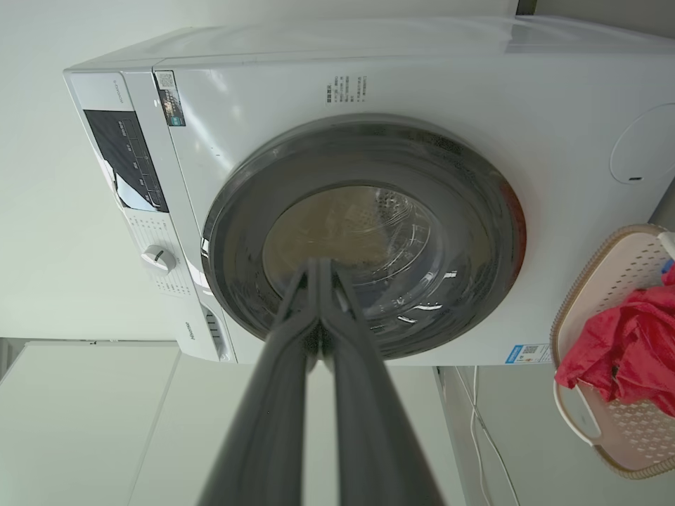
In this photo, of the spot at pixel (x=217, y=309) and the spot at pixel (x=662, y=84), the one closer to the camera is the spot at pixel (x=662, y=84).
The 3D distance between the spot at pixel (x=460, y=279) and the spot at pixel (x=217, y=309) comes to 43.5 cm.
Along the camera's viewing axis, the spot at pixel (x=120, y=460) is 122.8 cm out.
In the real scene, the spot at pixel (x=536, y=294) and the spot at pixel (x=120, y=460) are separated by 148.1 cm, point to point.
